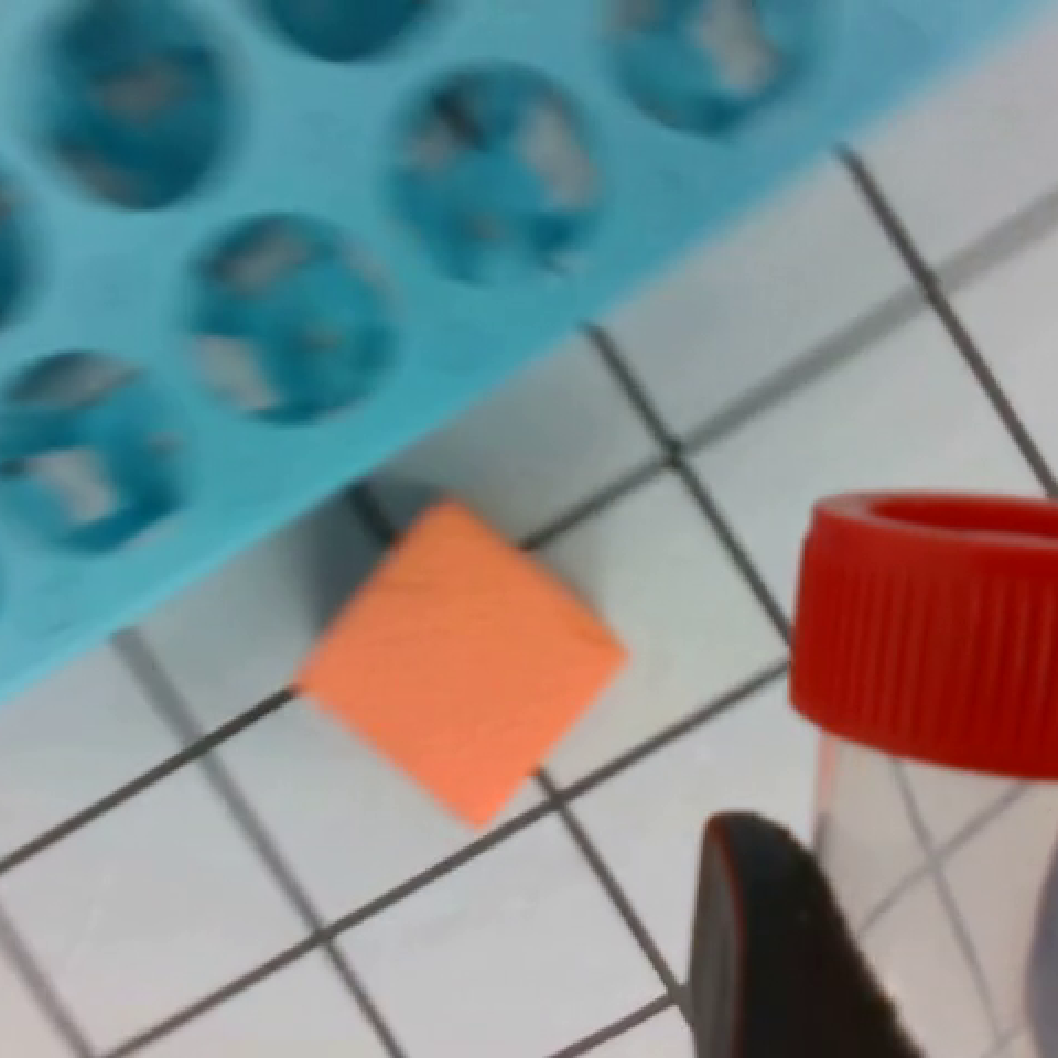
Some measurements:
Looking at the orange cube, how wide is it? In inches, please. Answer in JSON. -> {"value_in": 1.4}
What's the camera's distance to the rack? In inches, please. Answer in JSON. -> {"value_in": 6.8}
The ribbed red cap and the orange cube: which of them is farther from the lens? Answer in JSON. -> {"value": "orange cube"}
From the ribbed red cap located at (951, 642), how far is the orange cube located at (463, 660)? In inches, please. Answer in JSON. -> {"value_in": 4.1}
